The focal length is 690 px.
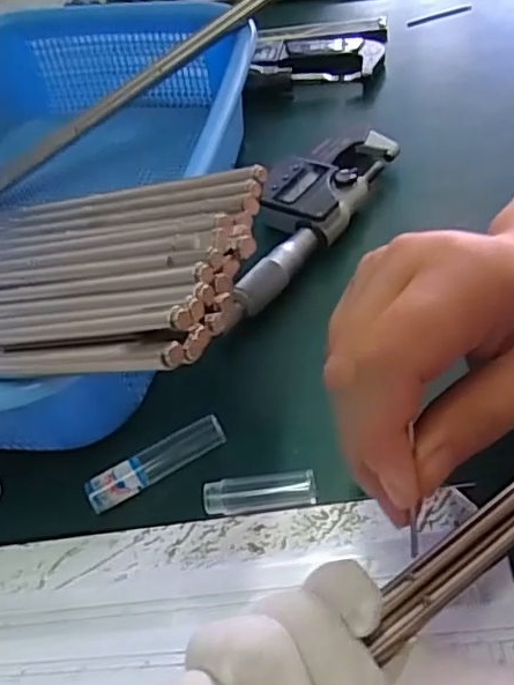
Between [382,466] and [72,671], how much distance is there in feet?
0.442

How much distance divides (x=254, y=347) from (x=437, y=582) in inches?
5.94

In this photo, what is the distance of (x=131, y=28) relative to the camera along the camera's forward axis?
1.356 feet

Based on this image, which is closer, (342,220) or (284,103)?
(342,220)

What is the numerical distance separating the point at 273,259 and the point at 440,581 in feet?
0.561

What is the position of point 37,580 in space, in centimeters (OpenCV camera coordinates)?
(-8.2, 8.8, 27.6)

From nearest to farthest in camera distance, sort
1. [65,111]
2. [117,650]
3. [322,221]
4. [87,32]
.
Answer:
1. [117,650]
2. [322,221]
3. [87,32]
4. [65,111]

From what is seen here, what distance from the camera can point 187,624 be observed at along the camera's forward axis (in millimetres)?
247

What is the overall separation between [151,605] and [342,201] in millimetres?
207

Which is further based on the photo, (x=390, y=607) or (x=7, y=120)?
(x=7, y=120)

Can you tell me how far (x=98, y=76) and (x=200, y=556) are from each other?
1.060 ft

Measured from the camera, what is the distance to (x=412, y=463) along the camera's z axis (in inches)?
7.38

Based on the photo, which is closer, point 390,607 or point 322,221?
point 390,607

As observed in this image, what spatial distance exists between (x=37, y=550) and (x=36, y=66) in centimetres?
31.2

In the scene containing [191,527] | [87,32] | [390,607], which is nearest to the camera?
[390,607]

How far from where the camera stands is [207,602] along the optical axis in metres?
0.251

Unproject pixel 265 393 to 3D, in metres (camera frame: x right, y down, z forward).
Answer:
(0.005, 0.024, 0.339)

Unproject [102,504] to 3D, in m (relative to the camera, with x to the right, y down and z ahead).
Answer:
(-0.060, 0.062, 0.284)

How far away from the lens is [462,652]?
0.224 metres

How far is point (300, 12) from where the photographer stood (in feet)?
1.635

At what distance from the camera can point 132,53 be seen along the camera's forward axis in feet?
1.408

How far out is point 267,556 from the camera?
26.0cm

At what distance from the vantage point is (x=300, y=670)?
187 mm
